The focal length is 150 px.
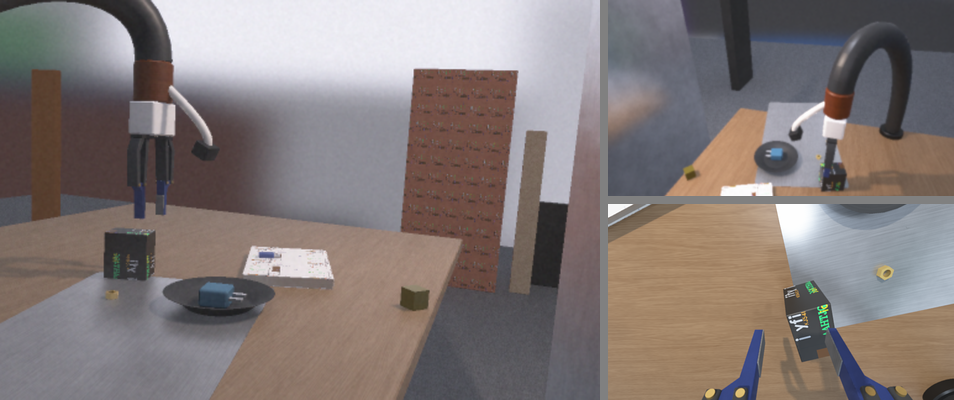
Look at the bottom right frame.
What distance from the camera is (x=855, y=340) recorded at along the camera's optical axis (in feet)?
0.841

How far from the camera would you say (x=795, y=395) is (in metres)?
0.321

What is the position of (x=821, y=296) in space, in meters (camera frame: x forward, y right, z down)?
(0.156, 0.044, -0.006)

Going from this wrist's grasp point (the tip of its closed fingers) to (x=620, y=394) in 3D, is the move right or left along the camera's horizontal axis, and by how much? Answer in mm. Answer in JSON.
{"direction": "left", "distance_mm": 344}

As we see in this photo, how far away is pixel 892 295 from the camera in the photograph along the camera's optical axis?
21.8 centimetres

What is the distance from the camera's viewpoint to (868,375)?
297mm

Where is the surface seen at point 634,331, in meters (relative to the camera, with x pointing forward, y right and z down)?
(0.235, -0.235, 0.048)

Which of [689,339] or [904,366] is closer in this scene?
[689,339]

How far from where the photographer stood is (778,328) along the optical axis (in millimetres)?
241

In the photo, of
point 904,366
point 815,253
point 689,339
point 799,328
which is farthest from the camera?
point 904,366

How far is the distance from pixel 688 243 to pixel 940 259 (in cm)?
32.7

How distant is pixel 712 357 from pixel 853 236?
291mm

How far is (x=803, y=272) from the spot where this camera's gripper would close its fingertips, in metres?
0.103

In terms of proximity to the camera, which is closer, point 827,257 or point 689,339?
point 827,257

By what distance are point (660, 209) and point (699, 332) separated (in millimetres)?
170

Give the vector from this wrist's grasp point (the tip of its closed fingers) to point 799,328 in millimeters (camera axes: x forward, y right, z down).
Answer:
(25, 7, -2)

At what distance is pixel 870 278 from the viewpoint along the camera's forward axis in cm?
20.5

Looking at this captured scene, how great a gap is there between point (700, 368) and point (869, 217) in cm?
35.5

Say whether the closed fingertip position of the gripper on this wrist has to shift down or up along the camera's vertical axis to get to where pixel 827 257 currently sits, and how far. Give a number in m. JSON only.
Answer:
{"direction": "up", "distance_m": 0.087}

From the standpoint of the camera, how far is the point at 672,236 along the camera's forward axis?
0.176 m

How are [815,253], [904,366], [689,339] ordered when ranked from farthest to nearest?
[904,366] > [689,339] > [815,253]

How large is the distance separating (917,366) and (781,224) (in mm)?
369

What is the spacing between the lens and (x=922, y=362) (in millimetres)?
286

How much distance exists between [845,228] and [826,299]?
9.7cm

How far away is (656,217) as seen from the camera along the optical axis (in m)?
0.167

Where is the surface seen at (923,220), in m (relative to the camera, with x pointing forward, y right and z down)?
(0.175, 0.171, -0.098)
